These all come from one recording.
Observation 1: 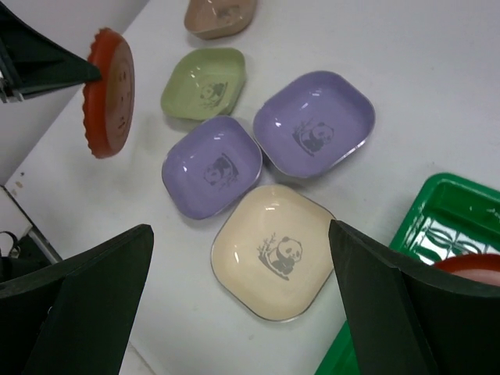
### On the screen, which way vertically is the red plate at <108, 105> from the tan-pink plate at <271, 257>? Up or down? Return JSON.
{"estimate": "up"}

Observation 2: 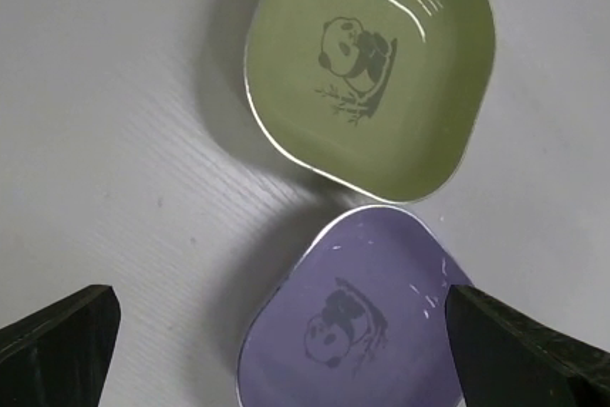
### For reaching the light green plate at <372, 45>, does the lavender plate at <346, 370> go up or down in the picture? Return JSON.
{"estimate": "up"}

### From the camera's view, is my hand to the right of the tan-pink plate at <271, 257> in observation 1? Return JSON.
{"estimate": false}

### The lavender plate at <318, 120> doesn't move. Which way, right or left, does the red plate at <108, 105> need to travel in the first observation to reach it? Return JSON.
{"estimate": "right"}

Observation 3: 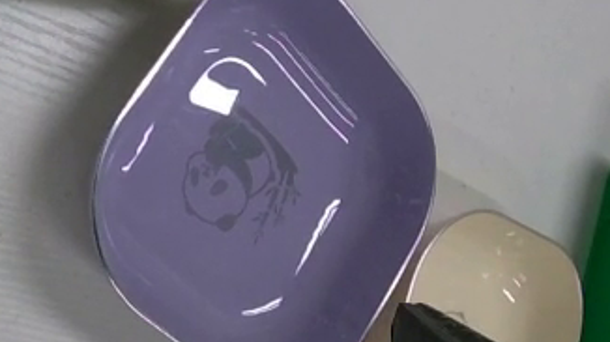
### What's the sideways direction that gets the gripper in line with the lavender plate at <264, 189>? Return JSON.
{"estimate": "right"}

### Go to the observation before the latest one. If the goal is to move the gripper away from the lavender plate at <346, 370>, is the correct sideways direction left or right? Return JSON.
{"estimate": "left"}

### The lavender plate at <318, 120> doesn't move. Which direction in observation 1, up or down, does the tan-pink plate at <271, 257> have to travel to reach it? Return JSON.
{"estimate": "up"}

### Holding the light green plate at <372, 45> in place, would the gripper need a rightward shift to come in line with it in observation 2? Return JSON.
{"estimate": true}

